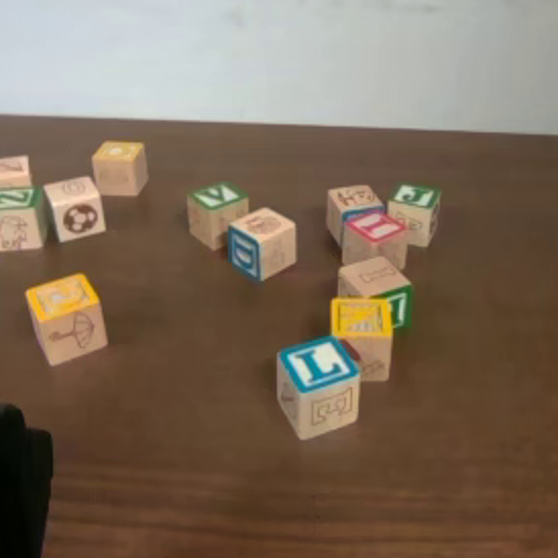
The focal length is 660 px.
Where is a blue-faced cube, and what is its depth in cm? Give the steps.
Pixel: (261, 233)
Edges: (230, 260), (294, 228)
Span in pixels = √((294 − 230)² + (260 − 228)²) = 72 px
Actual span ≈ 4.6 cm
Depth = focal length × actual span / span in pixels = 660 × 4.6 / 72 = 42.2 cm
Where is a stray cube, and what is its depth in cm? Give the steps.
Pixel: (318, 385)
Edges: (305, 345), (333, 428)
Span in pixels = √((333 − 305)² + (428 − 345)²) = 88 px
Actual span ≈ 4.0 cm
Depth = focal length × actual span / span in pixels = 660 × 4.0 / 88 = 30.0 cm
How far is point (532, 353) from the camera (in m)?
0.364
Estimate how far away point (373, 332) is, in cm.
32.6
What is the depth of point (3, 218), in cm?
41.3
